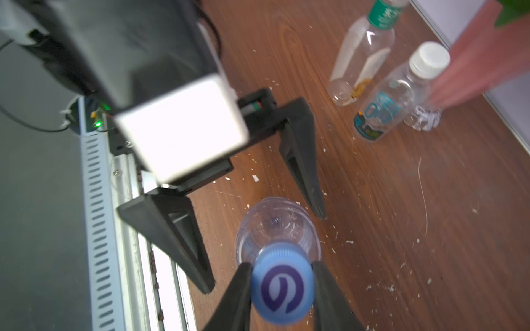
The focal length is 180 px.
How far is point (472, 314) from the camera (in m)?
0.304
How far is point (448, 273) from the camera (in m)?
0.321
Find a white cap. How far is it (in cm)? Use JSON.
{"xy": [429, 60], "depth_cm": 23.7}
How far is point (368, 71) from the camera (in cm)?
31.2
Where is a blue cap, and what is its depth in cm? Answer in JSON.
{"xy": [282, 294], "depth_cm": 8.0}
